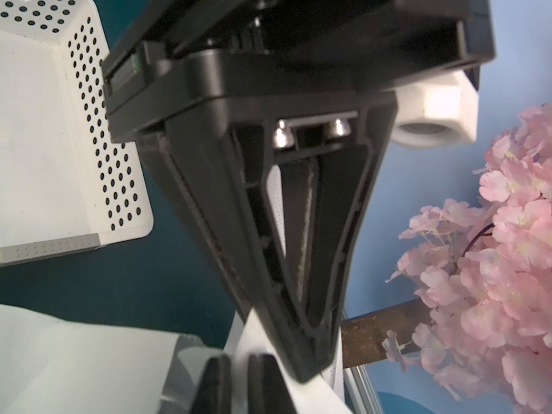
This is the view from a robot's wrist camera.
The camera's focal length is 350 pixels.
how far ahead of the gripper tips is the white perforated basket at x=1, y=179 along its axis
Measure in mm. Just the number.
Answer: 260
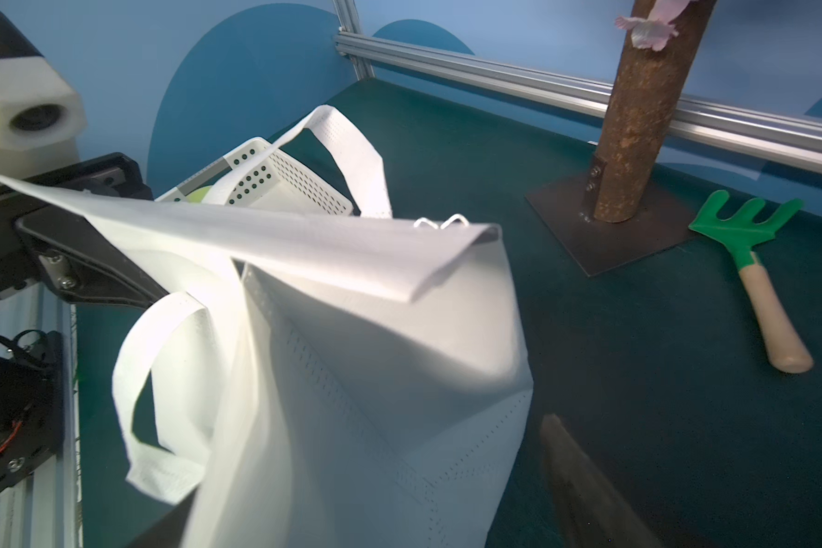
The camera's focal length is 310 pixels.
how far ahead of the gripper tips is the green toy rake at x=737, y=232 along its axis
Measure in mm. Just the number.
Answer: 243
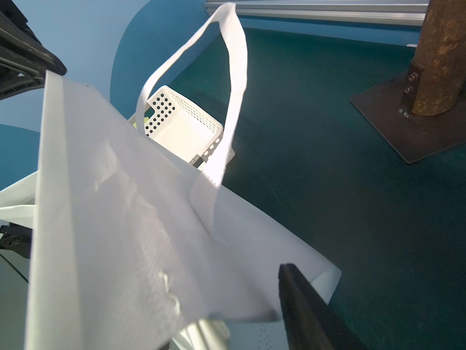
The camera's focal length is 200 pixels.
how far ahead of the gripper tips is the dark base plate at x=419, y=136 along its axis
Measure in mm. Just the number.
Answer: 211
